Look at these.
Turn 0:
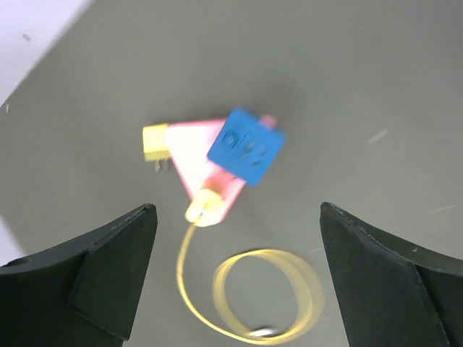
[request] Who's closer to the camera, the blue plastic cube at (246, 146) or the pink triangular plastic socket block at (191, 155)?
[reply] The blue plastic cube.
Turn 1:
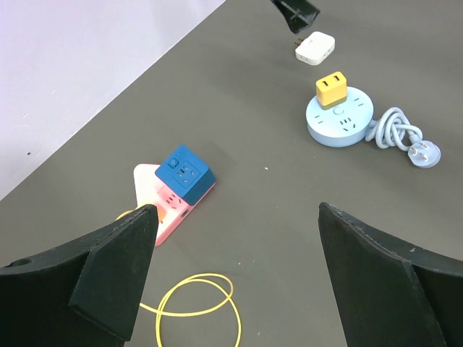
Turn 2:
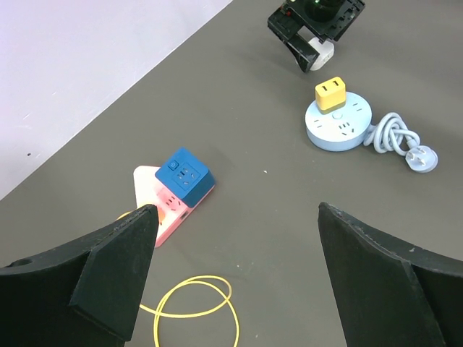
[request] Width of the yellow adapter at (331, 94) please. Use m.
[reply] Roughly 0.047 meters.
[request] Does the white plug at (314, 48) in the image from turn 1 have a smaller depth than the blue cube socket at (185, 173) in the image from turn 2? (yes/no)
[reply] No.
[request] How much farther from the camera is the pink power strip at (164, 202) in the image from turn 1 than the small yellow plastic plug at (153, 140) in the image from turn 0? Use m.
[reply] 0.061 meters.
